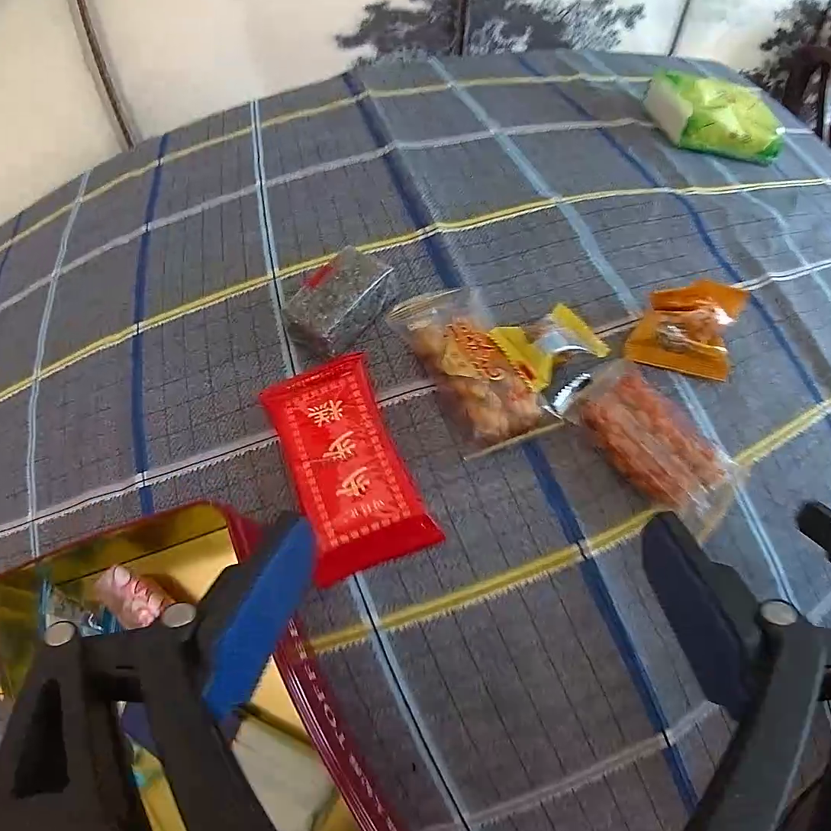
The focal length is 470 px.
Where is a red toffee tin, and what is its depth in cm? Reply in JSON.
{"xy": [232, 519], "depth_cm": 16.2}
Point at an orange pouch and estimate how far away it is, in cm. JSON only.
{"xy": [684, 330], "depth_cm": 25.4}
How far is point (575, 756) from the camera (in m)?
0.166
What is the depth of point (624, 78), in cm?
46.2
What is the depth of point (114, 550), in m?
0.166
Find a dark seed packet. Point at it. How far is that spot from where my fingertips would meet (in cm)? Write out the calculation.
Where the fingertips would meet: at (478, 512), depth ≈ 13.1 cm
Dark seed packet: at (336, 306), depth ≈ 23.8 cm
Ahead = object depth - fingertip depth = 23.8 - 13.1 = 10.7 cm
Right of the fingertips ≈ -7.5 cm
Down from the fingertips ≈ -7.9 cm
Straight-line distance = √(ahead² + right² + down²) = √(10.7² + (-7.5)² + (-7.9)²) = 15.3 cm
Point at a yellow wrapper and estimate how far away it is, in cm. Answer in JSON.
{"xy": [542, 346], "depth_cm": 23.7}
